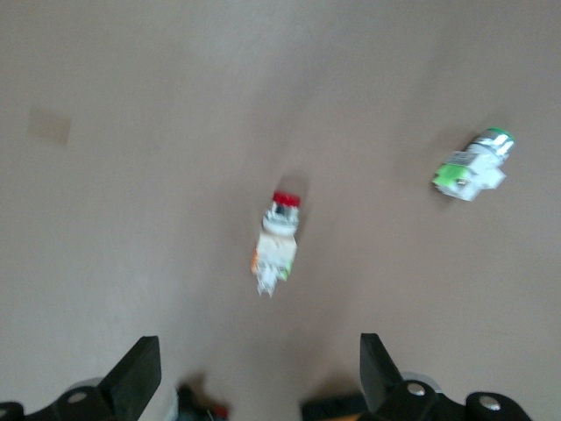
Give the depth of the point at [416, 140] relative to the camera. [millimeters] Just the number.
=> 295
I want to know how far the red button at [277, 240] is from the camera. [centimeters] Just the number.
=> 27.1
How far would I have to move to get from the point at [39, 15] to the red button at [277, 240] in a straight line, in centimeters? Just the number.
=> 23.7
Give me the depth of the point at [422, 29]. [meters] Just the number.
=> 0.271
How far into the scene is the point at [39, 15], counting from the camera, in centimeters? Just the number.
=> 24.1
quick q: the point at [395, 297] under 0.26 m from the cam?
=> no
